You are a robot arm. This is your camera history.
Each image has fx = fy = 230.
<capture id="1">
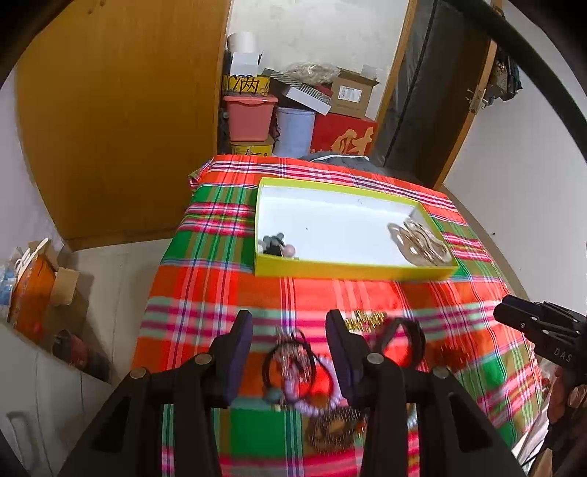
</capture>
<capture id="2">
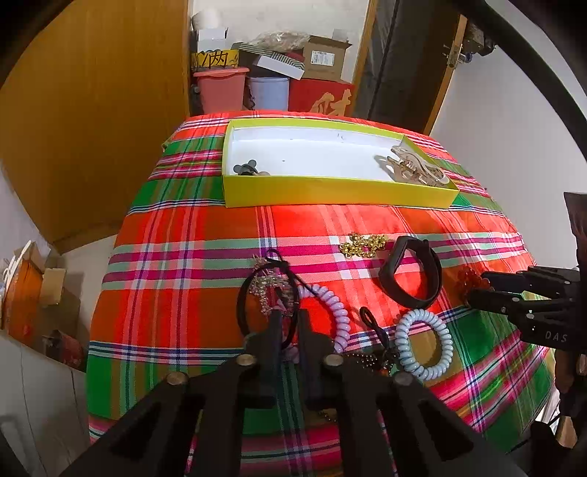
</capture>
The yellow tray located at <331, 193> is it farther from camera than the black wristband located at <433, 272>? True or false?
true
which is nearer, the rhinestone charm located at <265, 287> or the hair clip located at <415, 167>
The nearer one is the rhinestone charm.
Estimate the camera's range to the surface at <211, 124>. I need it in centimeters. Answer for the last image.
Approximately 31.8 centimeters.
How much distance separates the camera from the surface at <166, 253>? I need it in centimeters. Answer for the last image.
Approximately 15.9 centimeters.
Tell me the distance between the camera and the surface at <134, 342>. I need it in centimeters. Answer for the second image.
The depth is 11.4 centimeters.
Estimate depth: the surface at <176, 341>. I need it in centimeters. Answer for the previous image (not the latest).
Estimated at 17.3 centimeters.
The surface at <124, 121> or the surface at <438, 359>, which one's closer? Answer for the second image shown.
It looks like the surface at <438, 359> is nearer.
